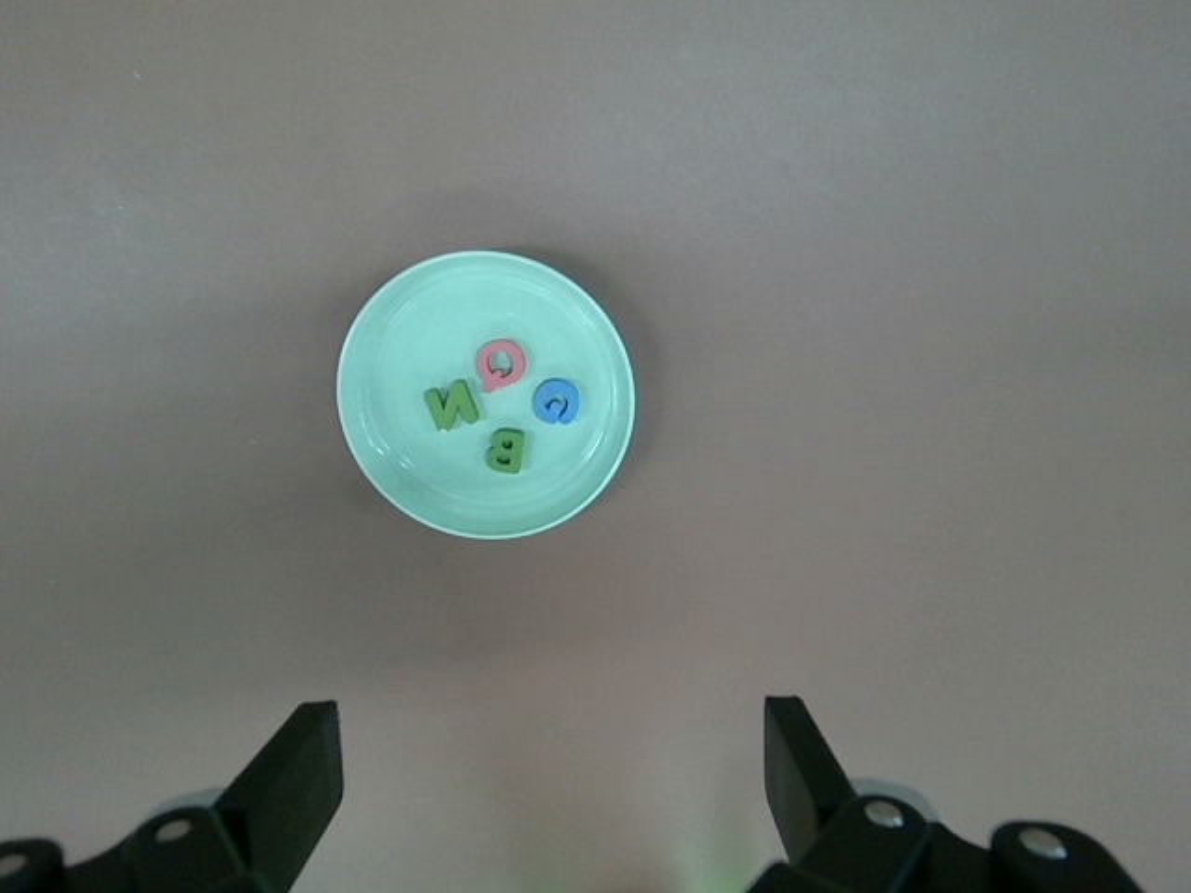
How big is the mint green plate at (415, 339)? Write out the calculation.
True size ≈ 19.8 cm
Edges: (337, 395), (633, 395)
Apparent size = 633 - 337 = 296 px
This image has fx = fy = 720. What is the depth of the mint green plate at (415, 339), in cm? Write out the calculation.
Depth = focal length × true size / apparent size = 720 × 19.8 / 296 = 48.2 cm
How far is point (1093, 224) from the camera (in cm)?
46.1
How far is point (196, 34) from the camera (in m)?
0.435
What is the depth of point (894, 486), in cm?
52.1
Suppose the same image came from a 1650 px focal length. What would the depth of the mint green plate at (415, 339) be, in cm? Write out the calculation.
Depth = focal length × true size / apparent size = 1650 × 19.8 / 296 = 110.4 cm
